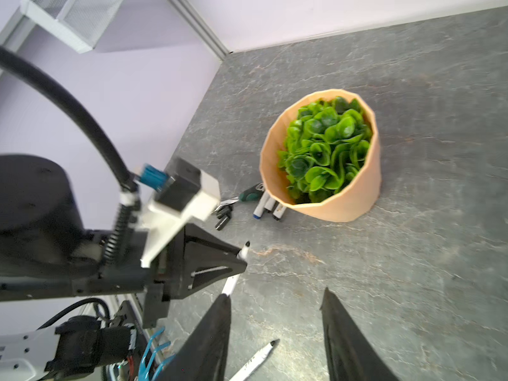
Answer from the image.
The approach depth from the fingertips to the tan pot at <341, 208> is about 13 centimeters.
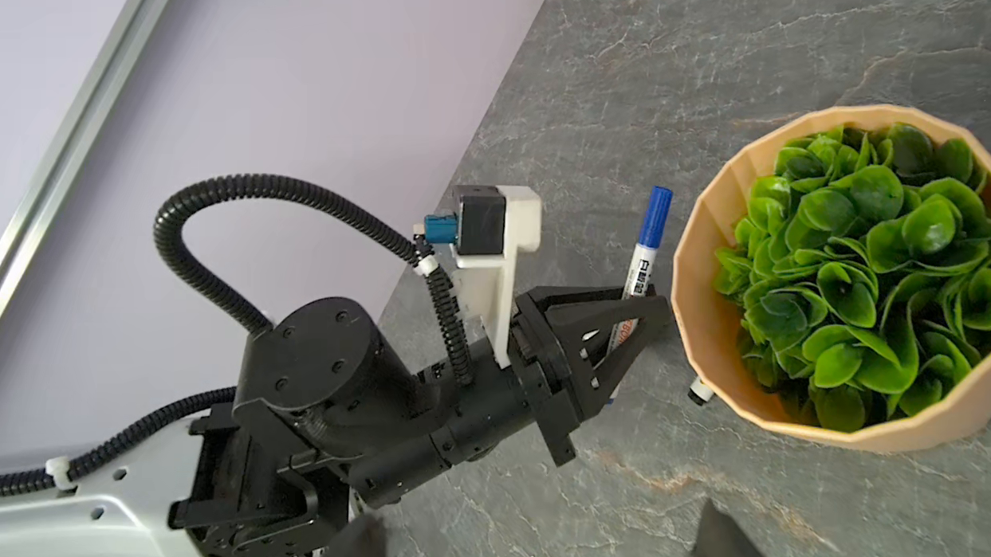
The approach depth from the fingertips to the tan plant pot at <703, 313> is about 17 centimeters.
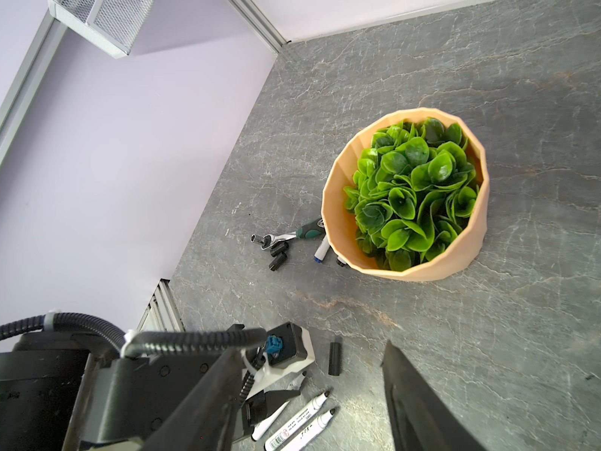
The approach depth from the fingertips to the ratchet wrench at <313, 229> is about 28 centimeters.
